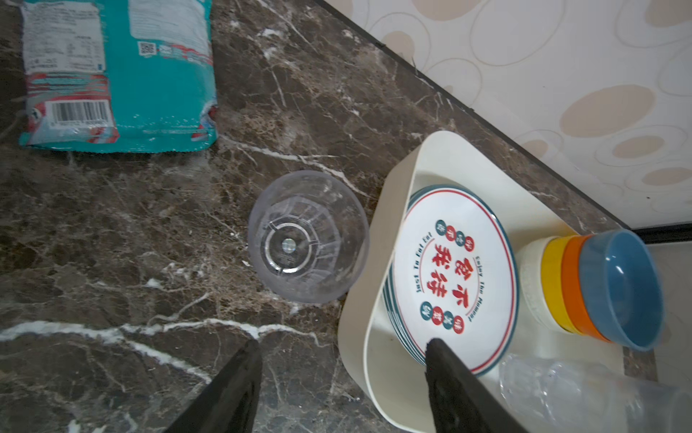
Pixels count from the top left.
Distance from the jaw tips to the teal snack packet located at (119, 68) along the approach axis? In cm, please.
15.8 cm from the fingertips.
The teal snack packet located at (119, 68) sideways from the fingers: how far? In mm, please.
172 mm to the left to line up with the teal snack packet located at (119, 68).
